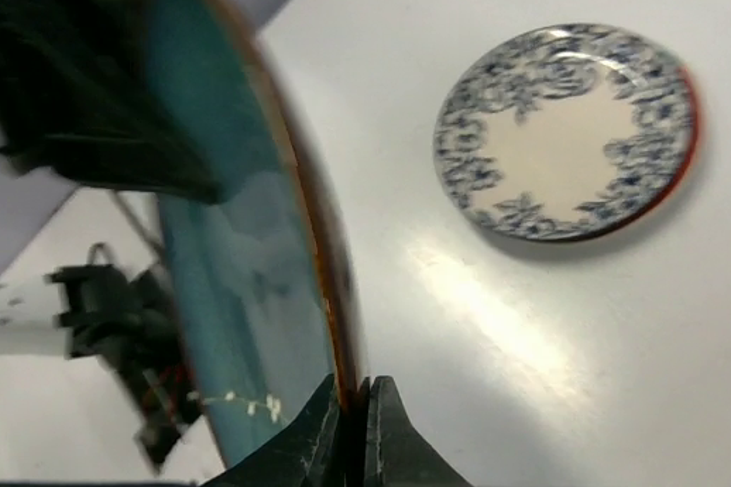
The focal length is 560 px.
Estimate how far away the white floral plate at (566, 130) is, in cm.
47.7
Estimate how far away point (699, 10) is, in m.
0.510
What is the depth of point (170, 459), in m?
0.597
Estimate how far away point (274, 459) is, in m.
0.087
